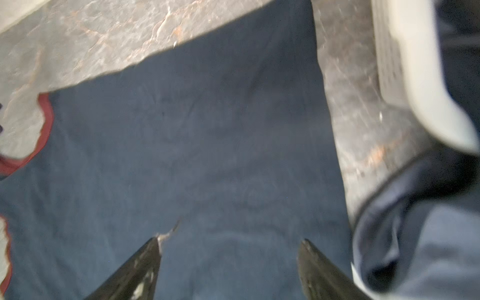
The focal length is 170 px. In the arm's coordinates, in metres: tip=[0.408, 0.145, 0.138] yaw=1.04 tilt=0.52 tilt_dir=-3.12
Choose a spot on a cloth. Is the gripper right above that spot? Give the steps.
Cloth: pixel (197, 136)
Where the gripper would land: (258, 189)
Error right in the picture ≈ -0.082 m
Error up in the picture ≈ 0.062 m
Picture right, in the arm's axes = (cos(yaw), sin(yaw)) = (cos(1.04), sin(1.04)) = (0.506, 0.862)
Picture up, in the arm's axes = (-sin(yaw), cos(yaw)) = (-0.862, 0.506)
Move = error right * picture right + error up * picture up = -0.082 * (0.506, 0.862) + 0.062 * (-0.862, 0.506) = (-0.095, -0.039) m
Target = tip + move = (0.408, 0.145) + (-0.095, -0.039) = (0.313, 0.106) m
Distance to move = sqrt((-0.095)^2 + (-0.039)^2) = 0.103 m
Lined up (within 0.02 m)? 0.103 >= 0.02, so no
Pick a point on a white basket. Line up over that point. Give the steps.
White basket: pixel (410, 73)
Where the gripper would land: (258, 189)
Error right in the picture ≈ 0.091 m
Error up in the picture ≈ 0.087 m
Picture right, in the arm's axes = (cos(yaw), sin(yaw)) = (cos(1.04), sin(1.04)) = (0.506, 0.862)
Picture up, in the arm's axes = (-sin(yaw), cos(yaw)) = (-0.862, 0.506)
Move = error right * picture right + error up * picture up = 0.091 * (0.506, 0.862) + 0.087 * (-0.862, 0.506) = (-0.029, 0.122) m
Target = tip + move = (0.408, 0.145) + (-0.029, 0.122) = (0.379, 0.267) m
Distance to move = sqrt((-0.029)^2 + 0.122^2) = 0.125 m
Lined up before moving (within 0.02 m)? 0.125 >= 0.02, so no
